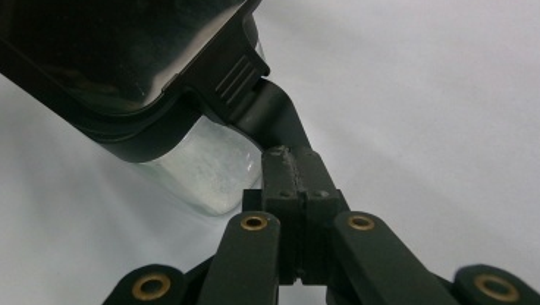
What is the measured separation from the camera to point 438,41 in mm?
183

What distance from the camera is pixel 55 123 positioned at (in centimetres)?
23.9

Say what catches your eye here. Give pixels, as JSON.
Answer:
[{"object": "clear jar", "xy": [209, 172]}]

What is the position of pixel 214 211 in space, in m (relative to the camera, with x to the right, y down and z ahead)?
(-0.028, 0.031, 0.163)

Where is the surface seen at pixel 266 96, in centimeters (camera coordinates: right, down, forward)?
(-0.1, -1.7, 9.4)

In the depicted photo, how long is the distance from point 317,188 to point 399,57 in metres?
0.14

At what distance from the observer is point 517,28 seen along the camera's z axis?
17.3cm

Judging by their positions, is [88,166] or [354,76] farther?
[88,166]

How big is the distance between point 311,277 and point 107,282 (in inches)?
5.26

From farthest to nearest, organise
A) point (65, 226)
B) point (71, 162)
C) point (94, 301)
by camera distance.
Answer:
point (71, 162), point (65, 226), point (94, 301)

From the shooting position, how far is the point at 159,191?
184 mm

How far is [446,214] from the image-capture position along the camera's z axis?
0.14m

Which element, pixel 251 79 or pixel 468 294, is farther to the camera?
pixel 251 79

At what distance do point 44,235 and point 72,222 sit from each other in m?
0.02

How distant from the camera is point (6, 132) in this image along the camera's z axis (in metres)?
0.25

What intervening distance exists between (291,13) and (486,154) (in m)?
0.15

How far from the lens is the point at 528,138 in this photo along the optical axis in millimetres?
144

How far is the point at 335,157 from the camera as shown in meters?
0.17
